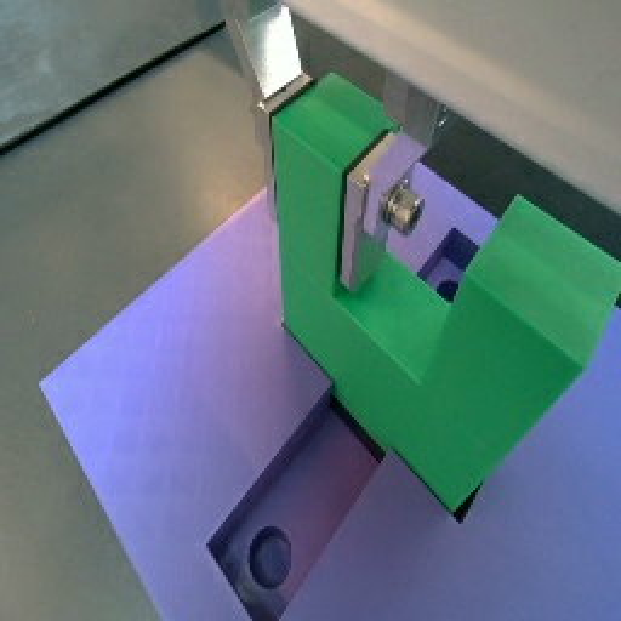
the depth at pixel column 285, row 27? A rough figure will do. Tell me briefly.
The camera is 0.12 m from pixel column 285, row 27.

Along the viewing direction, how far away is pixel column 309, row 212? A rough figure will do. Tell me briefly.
Roughly 0.13 m.

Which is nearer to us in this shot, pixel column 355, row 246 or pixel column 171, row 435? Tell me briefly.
Pixel column 355, row 246, it seems.

